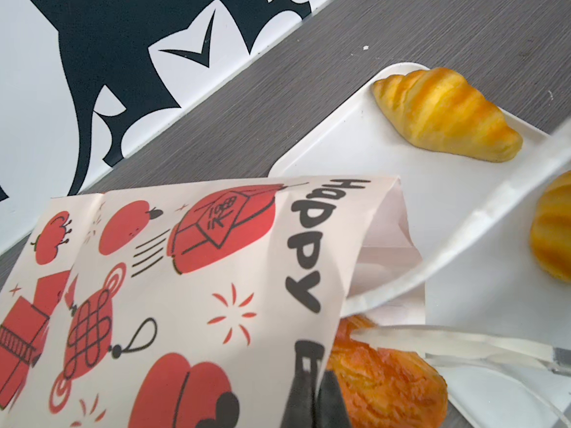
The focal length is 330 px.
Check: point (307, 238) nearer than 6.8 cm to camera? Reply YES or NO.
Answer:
NO
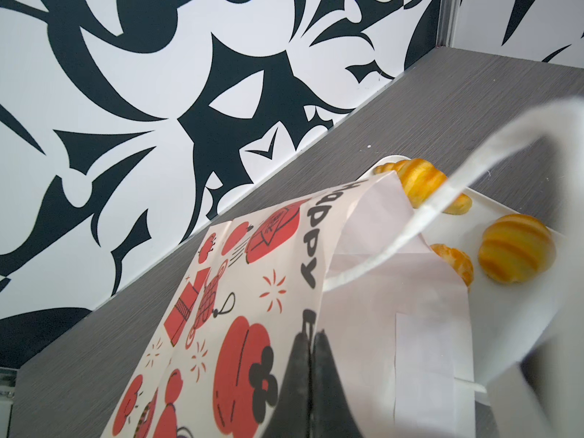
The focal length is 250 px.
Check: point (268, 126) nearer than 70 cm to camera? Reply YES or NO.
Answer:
YES
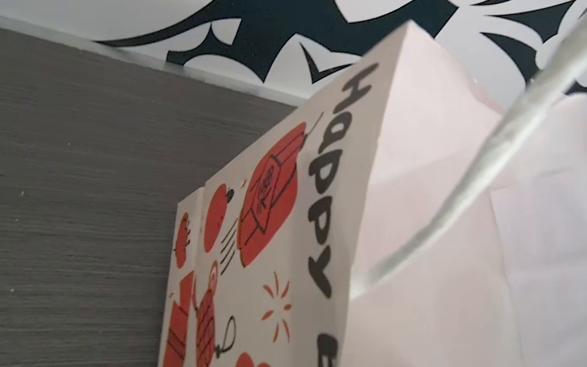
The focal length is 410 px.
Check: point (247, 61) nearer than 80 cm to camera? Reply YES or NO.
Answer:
YES
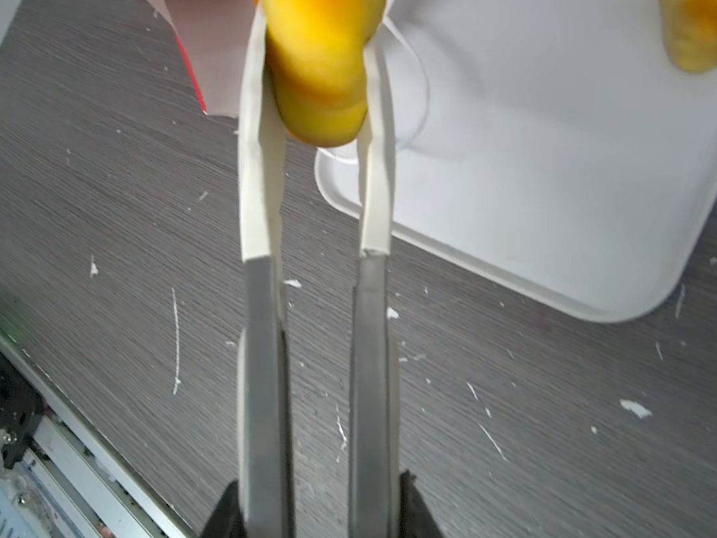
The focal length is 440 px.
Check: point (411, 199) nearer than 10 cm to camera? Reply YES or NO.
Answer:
NO
